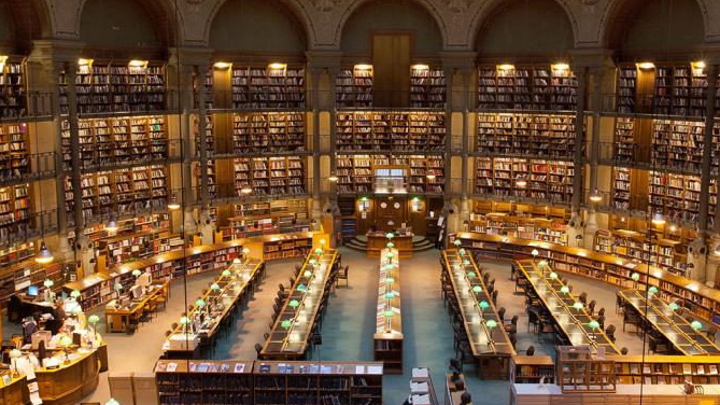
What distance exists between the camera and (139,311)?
17.6 m

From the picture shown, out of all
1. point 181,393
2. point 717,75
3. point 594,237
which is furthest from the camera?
point 594,237

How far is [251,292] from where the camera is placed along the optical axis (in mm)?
19891

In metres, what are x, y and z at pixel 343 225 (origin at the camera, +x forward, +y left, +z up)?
(25.61, 0.55, -0.78)

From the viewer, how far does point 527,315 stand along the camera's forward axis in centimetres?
1772

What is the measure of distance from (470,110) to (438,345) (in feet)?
33.5

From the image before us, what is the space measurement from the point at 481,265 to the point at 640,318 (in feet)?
24.5

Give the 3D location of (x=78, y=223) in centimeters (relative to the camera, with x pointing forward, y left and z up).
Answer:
(1986, 765, -53)

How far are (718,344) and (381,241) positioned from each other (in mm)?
11199

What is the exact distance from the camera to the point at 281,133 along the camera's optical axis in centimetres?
2470

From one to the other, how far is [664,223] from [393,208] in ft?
29.8

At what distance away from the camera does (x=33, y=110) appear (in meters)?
18.9

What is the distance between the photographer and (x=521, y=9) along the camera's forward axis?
23.9 metres

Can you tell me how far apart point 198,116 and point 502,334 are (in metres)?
12.3

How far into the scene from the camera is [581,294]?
691 inches

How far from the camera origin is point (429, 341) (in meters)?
16.6

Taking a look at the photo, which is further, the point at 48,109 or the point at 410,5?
the point at 410,5

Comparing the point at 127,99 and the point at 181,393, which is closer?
the point at 181,393

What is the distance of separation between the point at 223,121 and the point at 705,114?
14.8 meters

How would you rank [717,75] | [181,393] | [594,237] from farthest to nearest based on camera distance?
[594,237] → [717,75] → [181,393]

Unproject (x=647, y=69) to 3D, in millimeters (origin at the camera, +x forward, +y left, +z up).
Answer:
(21296, -8799, 4072)

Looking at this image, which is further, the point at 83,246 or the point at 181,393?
the point at 83,246

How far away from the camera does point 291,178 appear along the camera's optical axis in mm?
24980
